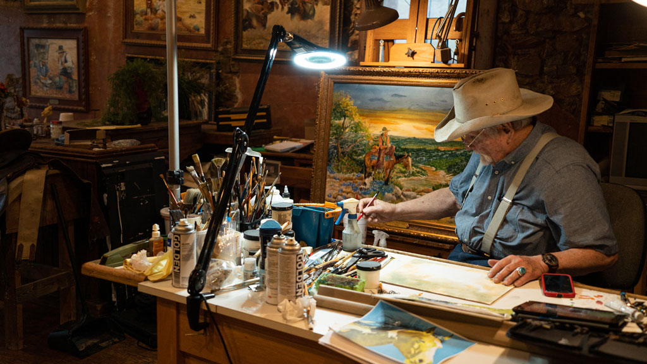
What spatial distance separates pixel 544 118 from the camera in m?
3.63

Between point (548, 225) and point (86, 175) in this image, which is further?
point (86, 175)

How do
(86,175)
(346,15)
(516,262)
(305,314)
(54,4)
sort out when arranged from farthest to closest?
(54,4), (346,15), (86,175), (516,262), (305,314)

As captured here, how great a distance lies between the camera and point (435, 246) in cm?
354

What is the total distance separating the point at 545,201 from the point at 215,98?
367 cm

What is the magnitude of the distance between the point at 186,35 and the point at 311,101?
1.49 meters

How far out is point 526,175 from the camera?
226 cm

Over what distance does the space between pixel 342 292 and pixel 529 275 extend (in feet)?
2.30

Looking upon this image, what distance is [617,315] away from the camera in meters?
1.46

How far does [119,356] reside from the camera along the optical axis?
125 inches

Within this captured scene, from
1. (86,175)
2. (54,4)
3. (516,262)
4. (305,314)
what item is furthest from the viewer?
(54,4)

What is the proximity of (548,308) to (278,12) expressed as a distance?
3.86 metres

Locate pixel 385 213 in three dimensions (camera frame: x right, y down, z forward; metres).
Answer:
(0.29, 0.15, 2.56)

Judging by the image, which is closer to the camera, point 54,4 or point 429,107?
point 429,107

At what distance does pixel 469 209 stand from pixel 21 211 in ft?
8.00

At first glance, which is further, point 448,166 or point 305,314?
point 448,166

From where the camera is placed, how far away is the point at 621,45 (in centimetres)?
336

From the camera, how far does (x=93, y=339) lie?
329cm

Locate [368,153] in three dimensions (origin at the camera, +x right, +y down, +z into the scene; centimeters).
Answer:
(31, -19, 376)

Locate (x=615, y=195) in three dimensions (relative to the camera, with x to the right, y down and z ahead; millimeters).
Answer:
(1219, 57, 2271)

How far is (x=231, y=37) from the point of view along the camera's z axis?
16.5ft

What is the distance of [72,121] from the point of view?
4789mm

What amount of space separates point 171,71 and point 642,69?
2956mm
